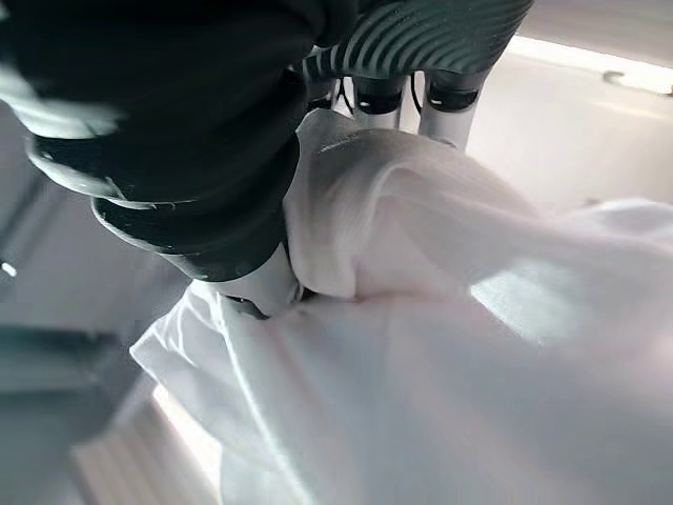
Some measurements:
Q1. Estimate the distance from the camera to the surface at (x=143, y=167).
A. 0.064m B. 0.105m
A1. A

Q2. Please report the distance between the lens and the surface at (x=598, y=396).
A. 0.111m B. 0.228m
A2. A

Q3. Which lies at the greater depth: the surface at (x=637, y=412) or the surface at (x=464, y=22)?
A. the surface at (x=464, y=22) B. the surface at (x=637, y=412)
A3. B

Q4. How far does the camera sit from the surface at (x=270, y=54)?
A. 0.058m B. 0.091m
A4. A

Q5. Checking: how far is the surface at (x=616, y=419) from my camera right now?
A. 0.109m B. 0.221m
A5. A

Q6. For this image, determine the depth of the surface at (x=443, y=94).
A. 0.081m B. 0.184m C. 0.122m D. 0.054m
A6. C

